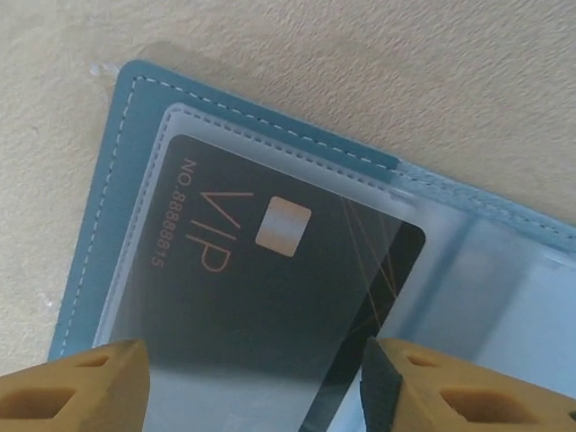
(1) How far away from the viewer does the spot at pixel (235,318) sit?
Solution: The depth is 0.102m.
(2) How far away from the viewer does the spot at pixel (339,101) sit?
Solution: The depth is 0.091m.
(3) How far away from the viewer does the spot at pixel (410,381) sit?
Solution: The depth is 0.075m.
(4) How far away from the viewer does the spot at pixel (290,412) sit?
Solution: The depth is 0.106m.
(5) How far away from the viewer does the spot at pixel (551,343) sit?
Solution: The depth is 0.095m.
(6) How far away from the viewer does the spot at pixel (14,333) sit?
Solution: The depth is 0.113m.
